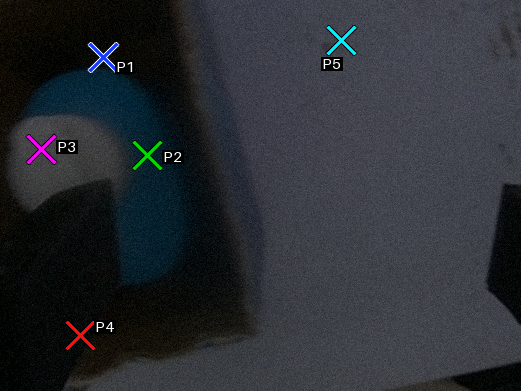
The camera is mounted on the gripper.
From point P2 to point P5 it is two hundred two millimetres.
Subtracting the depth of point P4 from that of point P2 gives eighty millimetres.
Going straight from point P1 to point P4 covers two hundred sixty-nine millimetres.
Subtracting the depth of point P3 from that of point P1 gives one hundred eighty-two millimetres.
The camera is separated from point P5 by three hundred fifteen millimetres.
